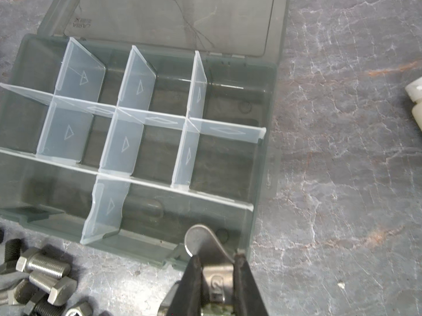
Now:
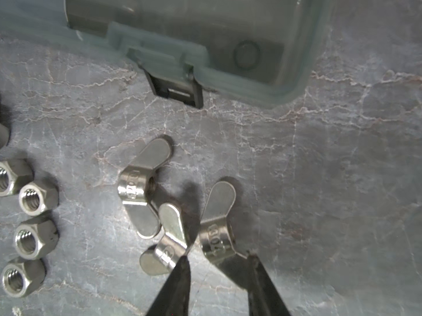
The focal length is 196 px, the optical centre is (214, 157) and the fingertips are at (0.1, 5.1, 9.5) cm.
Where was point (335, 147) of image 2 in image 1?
[272, 283]
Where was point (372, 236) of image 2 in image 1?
out of view
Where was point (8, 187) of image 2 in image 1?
out of view
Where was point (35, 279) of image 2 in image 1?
out of view
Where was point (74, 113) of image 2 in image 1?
[123, 268]
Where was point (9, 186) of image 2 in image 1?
out of view
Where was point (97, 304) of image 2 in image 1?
out of view
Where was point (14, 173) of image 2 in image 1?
out of view
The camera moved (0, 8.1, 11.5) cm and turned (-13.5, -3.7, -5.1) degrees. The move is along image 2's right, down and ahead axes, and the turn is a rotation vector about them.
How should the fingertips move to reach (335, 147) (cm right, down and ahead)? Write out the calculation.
Match in image 1: (272, 283)
Lens distortion: small, but non-square pixels can throw off triangulation
Estimated depth ≈ 10.6 cm
Right of the camera = (x - centre x) · depth / focal length = (335 - 214) · 10.6 / 196 = 6.5 cm
Down from the camera = (y - centre y) · depth / focal length = (147 - 157) · 10.6 / 196 = -0.5 cm
From the fingertips = (right, down, depth) - fingertips = (6.5, -0.5, 10.6) - (0.1, 5.1, 9.5) = (6.4, -5.6, 1.1) cm
Is that point where the fingertips would close? no
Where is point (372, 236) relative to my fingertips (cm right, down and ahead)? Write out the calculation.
Match in image 1: out of view, so can't triangulate
Estimated depth ≈ 10.5 cm
Right of the camera ≈ 8.4 cm
Down from the camera ≈ 4.0 cm
From the fingertips = (right, down, depth) - fingertips = (8.4, 4.0, 10.5) - (0.1, 5.1, 9.5) = (8.3, -1.1, 1.0) cm
Is that point where the fingertips would close? no
